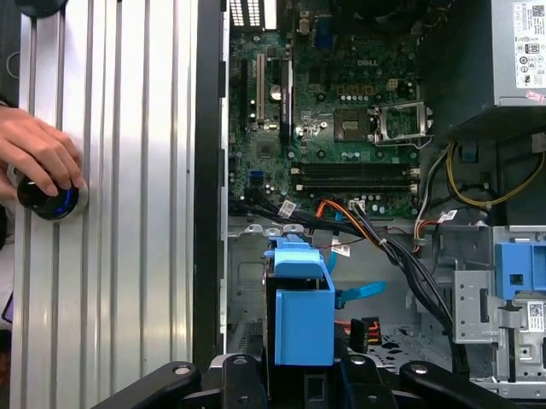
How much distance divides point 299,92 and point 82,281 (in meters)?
0.383

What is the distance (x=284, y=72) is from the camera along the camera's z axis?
37.0cm

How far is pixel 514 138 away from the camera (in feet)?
1.332

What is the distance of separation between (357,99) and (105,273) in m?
0.405

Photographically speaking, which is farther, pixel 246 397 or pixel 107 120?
pixel 107 120

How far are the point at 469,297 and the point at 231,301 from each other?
0.894ft

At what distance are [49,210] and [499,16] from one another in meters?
0.523

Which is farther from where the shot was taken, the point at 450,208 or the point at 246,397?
the point at 450,208

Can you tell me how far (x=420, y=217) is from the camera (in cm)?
41.8

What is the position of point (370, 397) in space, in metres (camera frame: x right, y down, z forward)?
(0.027, 0.052, 0.091)

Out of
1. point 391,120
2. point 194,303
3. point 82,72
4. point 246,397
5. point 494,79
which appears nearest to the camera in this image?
point 246,397

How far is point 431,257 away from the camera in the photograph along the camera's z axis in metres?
0.392

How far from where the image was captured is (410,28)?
15.11 inches

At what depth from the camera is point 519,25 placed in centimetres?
29.6

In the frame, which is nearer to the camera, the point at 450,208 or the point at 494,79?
the point at 494,79

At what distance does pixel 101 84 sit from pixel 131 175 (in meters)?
0.135

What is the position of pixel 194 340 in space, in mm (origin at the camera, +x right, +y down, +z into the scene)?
(-62, 106, 270)

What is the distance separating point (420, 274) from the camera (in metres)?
0.351

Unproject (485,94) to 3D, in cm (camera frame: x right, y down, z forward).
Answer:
(19.5, -10.4, 30.4)

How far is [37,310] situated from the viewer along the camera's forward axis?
447 millimetres

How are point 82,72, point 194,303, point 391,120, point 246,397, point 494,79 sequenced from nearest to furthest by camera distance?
1. point 246,397
2. point 194,303
3. point 494,79
4. point 391,120
5. point 82,72

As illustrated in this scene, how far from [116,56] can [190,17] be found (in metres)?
0.117

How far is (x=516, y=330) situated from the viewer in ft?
0.915
